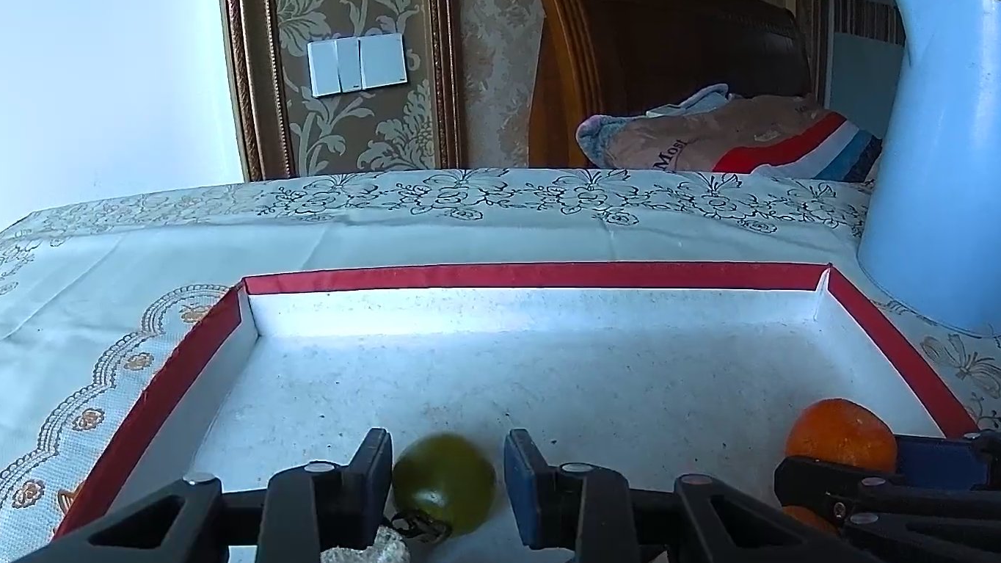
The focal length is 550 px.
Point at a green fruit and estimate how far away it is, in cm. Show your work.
Position in the image: (444, 479)
Edges: (430, 516), (464, 438)
Size in the image = sqrt((464 - 430)^2 + (516 - 438)^2) = 85 px
Actual size: about 2.4 cm
Distance = focal length * actual size / size in the image = 550 * 2.4 / 85 = 15.5 cm
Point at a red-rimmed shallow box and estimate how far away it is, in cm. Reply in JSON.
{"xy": [656, 373], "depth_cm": 23.2}
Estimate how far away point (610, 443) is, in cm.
20.0
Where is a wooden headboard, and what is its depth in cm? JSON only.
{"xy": [635, 35], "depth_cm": 112.9}
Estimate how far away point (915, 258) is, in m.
0.264
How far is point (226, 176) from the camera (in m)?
0.778
